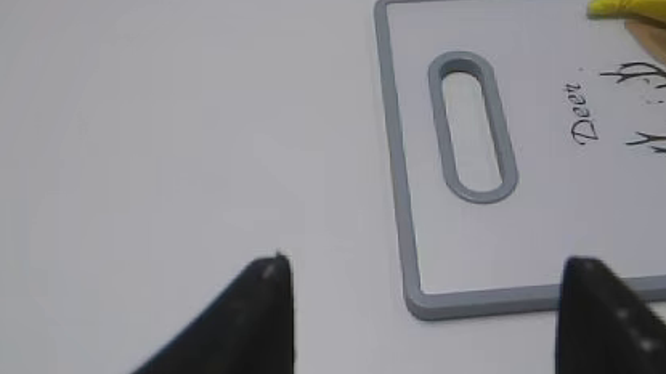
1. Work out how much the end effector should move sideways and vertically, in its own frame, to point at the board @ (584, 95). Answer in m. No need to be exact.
right by 0.10 / down by 0.08
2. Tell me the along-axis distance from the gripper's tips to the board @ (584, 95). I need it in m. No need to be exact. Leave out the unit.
0.34
